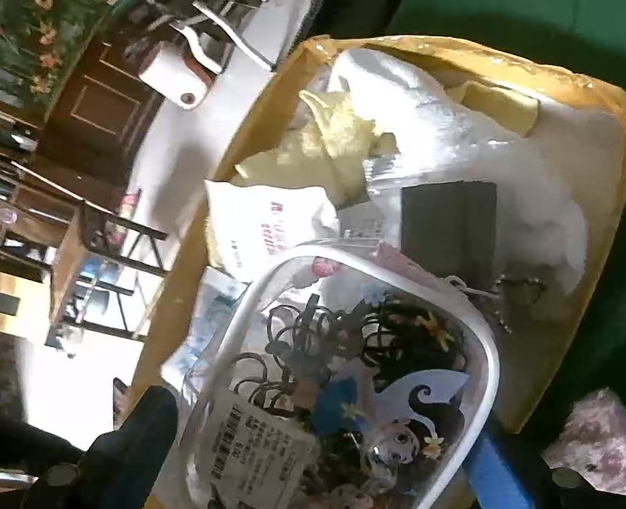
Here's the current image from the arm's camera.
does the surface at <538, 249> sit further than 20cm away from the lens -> no
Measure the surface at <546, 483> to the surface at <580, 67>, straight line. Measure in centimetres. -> 19.2
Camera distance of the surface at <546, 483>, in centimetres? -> 6.7
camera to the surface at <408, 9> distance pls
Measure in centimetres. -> 25.1
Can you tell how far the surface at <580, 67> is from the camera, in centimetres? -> 16.1
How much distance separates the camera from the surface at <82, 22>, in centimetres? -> 219.1
